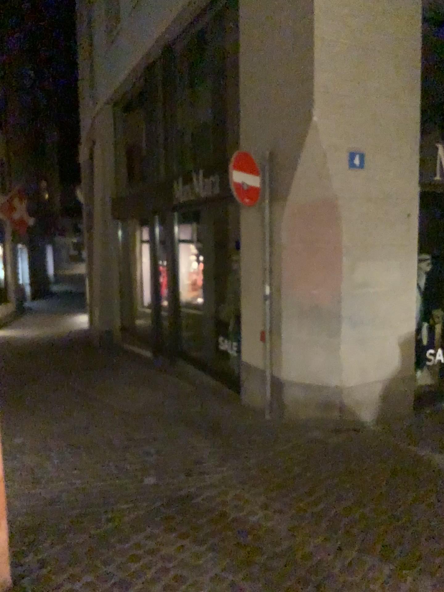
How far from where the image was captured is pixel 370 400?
189 inches

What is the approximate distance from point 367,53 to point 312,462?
11.7 feet

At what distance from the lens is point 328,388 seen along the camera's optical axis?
4.75 m

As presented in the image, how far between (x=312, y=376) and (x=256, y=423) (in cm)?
70

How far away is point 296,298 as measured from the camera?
4848 mm

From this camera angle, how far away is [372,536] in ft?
9.63

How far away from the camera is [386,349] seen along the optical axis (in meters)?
4.89

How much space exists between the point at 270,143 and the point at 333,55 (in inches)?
37.0

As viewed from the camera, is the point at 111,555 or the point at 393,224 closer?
the point at 111,555

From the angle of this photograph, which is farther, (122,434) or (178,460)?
(122,434)

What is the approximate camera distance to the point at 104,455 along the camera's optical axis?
4.14m

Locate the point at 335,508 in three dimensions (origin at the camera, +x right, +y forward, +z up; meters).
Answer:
(0.74, 3.24, -1.42)

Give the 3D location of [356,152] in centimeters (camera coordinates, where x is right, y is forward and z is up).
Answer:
(124, 459, 126)

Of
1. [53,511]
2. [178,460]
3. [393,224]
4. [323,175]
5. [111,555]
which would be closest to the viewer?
[111,555]

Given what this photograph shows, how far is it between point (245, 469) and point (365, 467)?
0.93 m

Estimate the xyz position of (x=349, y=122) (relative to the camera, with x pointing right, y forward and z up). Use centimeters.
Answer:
(116, 451, 150)

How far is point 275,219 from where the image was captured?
4883 mm

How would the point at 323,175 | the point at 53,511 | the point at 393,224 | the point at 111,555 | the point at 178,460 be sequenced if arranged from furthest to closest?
the point at 393,224 → the point at 323,175 → the point at 178,460 → the point at 53,511 → the point at 111,555

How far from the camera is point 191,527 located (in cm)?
297

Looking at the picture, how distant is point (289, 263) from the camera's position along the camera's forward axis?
15.9 ft

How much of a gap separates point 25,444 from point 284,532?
2.66 meters

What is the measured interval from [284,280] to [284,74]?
190 centimetres
